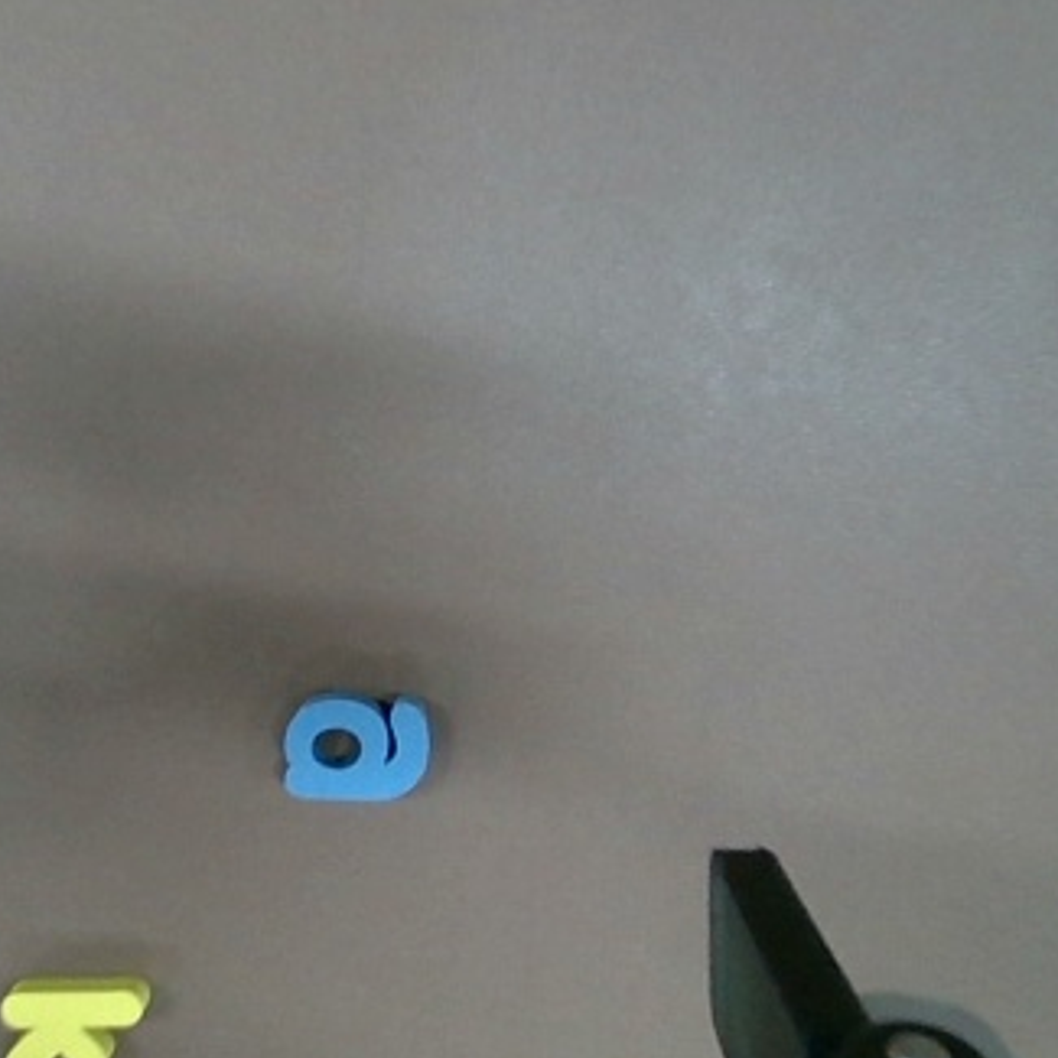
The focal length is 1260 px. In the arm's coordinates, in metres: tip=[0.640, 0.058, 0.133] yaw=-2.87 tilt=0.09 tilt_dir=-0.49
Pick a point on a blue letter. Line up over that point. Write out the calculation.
Blue letter: at (349, 750)
Going straight down, the gripper lands at: (407, 637)
Error right in the image ~ -0.014 m
Error up in the image ~ -0.026 m
Image right, in the arm's axes = (cos(yaw), sin(yaw)) = (cos(-2.87), sin(-2.87)) = (-0.963, -0.268)
Image up, in the arm's axes = (-sin(yaw), cos(yaw)) = (0.268, -0.963)
Move = error right * image right + error up * image up = -0.014 * (-0.963, -0.268) + (-0.026) * (0.268, -0.963) = (0.007, 0.029) m
Goal = tip + move = (0.640, 0.058) + (0.007, 0.029) = (0.647, 0.087) m
Distance to move = sqrt(0.007**2 + 0.029**2) = 0.030 m
Already lined up (within 0.02 m)? 0.030 >= 0.02, so no
